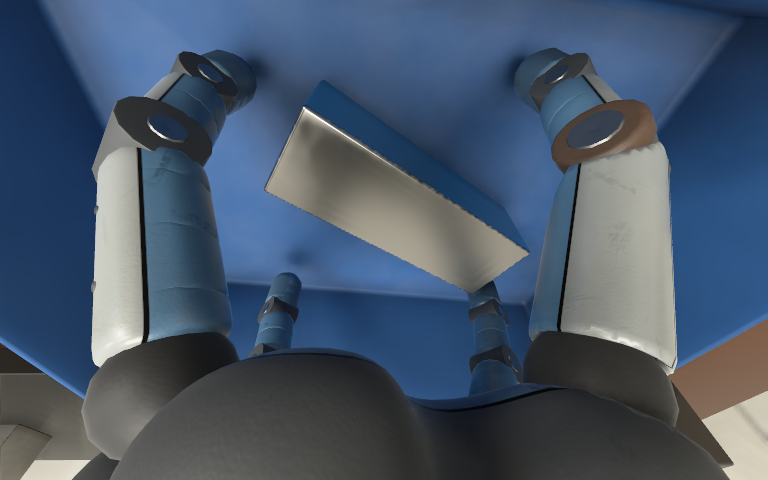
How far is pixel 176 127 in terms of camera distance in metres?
0.074

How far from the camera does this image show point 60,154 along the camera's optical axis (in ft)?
0.475

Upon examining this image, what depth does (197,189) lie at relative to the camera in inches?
2.72

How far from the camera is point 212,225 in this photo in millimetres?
69

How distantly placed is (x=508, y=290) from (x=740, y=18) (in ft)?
0.701

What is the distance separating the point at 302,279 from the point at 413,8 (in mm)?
214

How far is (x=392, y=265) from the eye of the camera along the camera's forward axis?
0.248 meters

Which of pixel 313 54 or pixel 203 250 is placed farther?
pixel 313 54

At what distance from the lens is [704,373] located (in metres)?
0.408

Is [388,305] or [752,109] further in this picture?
[388,305]

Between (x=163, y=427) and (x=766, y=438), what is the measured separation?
11.030 feet

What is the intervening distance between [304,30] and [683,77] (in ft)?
0.670

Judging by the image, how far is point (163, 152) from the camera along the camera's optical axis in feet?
0.221

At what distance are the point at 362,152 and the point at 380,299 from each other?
170 mm

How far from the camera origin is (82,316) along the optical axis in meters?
0.165

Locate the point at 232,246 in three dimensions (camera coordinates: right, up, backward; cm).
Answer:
(-12.6, -0.5, -23.2)

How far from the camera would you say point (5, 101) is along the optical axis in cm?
12.1

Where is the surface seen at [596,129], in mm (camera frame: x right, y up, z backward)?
(55, 29, -73)

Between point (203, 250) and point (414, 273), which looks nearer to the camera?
point (203, 250)

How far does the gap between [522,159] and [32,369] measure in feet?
1.647

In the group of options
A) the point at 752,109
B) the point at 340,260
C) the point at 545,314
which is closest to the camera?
the point at 545,314

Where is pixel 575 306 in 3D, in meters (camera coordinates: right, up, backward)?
(0.036, -0.013, -0.053)

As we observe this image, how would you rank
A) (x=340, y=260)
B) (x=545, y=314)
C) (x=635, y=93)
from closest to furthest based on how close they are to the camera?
(x=545, y=314), (x=635, y=93), (x=340, y=260)
